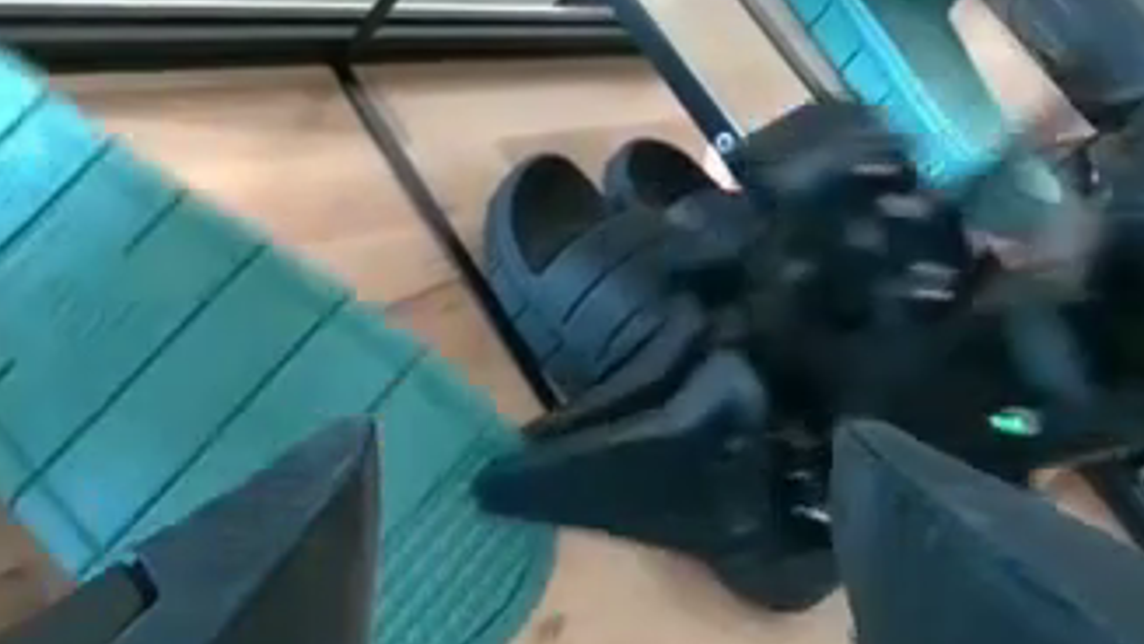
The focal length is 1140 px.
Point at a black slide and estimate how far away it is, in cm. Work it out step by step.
Pixel: (578, 271)
Opposite edges: (506, 306), (647, 215)
Span in the image = √((647 - 506)² + (306 - 215)²) = 168 px
Real span ≈ 7.6 cm
Distance from the camera = focal length · real span / span in the image = 1140 · 7.6 / 168 = 51.6 cm
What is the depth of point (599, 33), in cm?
70.4
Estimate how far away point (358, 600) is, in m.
0.10
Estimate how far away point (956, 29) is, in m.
0.58
